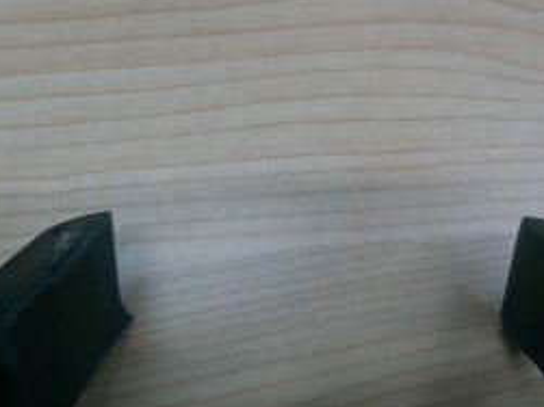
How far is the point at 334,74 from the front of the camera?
0.435 ft

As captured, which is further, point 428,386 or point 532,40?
point 532,40

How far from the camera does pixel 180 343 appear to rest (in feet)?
0.32

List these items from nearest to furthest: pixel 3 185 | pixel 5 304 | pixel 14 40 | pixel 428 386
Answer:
pixel 5 304 < pixel 428 386 < pixel 3 185 < pixel 14 40

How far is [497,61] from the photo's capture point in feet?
0.45

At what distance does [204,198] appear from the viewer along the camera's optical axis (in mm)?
113

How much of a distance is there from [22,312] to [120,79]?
3.33 inches

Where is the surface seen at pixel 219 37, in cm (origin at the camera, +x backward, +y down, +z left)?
(-13.9, -4.8, 1.5)

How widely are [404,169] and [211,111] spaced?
0.171 ft

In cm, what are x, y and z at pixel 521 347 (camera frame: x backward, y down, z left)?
(-9.3, 2.9, -5.0)

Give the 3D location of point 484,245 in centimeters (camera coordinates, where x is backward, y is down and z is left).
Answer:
(-10.8, 1.0, -4.9)

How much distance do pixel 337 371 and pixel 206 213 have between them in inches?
1.81

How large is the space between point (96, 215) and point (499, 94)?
0.11 m

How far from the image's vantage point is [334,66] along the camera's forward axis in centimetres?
13.4

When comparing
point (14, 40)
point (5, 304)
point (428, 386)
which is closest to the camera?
point (5, 304)

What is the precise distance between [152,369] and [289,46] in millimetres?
95

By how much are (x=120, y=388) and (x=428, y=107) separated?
102mm

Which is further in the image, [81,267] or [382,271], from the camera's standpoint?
[382,271]

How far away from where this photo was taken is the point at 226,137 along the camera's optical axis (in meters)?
0.12

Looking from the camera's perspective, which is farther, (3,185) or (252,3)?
(252,3)

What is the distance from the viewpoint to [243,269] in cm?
10.4

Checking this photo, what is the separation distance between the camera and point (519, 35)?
14.1 centimetres

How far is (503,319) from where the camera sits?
9.8 cm
